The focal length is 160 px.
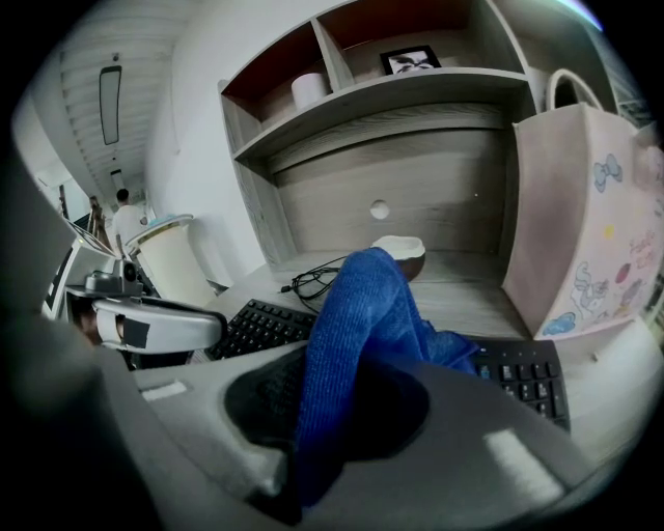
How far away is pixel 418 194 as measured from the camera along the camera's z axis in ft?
1.045

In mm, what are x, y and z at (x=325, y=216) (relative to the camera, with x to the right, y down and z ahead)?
(-22, -151, 454)

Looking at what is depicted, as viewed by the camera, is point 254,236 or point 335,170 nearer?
point 335,170

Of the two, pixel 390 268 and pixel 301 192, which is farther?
pixel 301 192

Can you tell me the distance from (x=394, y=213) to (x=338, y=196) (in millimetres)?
156

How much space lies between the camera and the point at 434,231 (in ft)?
1.115

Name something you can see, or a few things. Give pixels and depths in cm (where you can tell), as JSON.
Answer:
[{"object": "keyboard", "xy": [524, 374]}, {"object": "blue cloth", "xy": [358, 310], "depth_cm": 8.1}]

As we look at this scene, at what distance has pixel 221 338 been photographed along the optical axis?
0.354 feet

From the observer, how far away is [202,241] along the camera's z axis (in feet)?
3.630

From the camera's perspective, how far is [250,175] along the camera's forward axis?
14.77 inches

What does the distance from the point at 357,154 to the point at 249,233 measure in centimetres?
64.3

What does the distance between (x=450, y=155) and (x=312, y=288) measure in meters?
0.414

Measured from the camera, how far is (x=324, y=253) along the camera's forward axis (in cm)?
49.2

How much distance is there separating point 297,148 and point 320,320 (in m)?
0.454

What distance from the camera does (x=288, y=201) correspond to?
479mm

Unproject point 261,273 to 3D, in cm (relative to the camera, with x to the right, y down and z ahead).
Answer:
(-22.0, 2.1, 46.2)

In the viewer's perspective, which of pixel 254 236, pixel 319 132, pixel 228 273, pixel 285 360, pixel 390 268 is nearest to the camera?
pixel 285 360

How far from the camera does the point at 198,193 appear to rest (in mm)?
814
